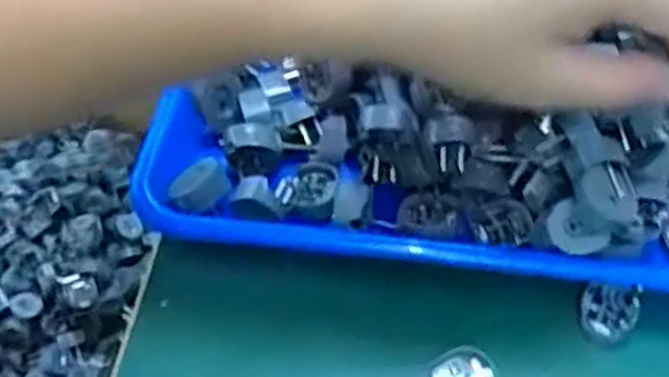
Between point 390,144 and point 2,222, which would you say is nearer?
point 390,144

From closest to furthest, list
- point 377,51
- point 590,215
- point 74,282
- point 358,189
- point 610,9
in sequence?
point 610,9, point 377,51, point 590,215, point 358,189, point 74,282

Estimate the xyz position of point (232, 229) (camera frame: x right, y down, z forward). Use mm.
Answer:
(-46, 19, 398)

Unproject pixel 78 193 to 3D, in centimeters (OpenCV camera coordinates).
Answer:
(-26.9, 0.5, 93.3)

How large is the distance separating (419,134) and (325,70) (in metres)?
0.063

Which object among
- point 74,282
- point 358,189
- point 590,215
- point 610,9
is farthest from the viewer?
point 74,282

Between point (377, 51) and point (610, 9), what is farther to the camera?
point (377, 51)

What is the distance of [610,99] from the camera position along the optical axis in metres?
0.326

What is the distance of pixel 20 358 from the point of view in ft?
2.934

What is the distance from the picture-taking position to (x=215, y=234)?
1.310ft

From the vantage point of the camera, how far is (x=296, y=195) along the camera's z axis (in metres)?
0.424

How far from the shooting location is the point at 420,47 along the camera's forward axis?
0.318 metres

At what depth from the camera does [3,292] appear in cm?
87.2

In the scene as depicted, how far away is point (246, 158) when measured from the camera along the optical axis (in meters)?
0.445

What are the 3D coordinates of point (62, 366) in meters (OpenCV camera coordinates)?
(-0.262, 0.171, 0.855)

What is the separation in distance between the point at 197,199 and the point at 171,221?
0.019 metres

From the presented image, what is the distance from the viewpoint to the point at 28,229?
909 millimetres

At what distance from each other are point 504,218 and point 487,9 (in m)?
0.137

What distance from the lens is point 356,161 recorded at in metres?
0.436

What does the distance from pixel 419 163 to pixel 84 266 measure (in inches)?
21.15

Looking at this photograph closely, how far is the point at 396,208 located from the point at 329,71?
0.076 m

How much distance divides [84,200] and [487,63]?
2.284 feet

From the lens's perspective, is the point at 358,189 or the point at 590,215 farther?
the point at 358,189
